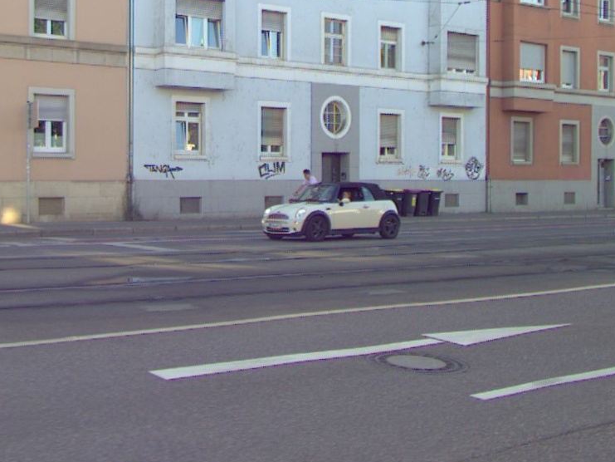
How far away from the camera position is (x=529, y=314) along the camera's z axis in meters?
9.11

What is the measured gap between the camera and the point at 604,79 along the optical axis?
44.2m

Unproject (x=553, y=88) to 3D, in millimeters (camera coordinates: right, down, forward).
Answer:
(11322, -6551, 41120)

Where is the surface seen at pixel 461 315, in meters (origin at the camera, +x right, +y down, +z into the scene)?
(1.49, 0.80, 8.78)

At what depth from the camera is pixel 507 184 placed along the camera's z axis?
39174 mm

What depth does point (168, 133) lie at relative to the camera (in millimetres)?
26936

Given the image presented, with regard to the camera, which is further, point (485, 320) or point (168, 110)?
point (168, 110)

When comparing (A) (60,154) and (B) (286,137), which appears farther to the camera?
(B) (286,137)

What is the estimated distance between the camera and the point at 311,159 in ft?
103

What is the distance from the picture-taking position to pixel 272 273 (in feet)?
37.7

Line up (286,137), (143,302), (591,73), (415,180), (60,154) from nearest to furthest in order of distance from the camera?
(143,302) → (60,154) → (286,137) → (415,180) → (591,73)

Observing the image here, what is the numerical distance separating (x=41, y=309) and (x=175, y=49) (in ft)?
64.2

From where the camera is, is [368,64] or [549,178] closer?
[368,64]

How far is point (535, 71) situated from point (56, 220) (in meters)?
25.1

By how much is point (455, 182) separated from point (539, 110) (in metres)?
6.81

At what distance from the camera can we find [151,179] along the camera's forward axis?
26634 mm

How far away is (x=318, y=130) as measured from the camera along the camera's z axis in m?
31.4

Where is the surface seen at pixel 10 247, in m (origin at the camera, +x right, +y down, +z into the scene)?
(-5.55, 0.32, 14.69)

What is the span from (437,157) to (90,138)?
16.4 m

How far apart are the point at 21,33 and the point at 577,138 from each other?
28830 millimetres

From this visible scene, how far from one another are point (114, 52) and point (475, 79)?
17121mm

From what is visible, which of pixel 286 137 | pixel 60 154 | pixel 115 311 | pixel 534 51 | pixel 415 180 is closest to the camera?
pixel 115 311

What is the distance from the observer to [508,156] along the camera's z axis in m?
39.1
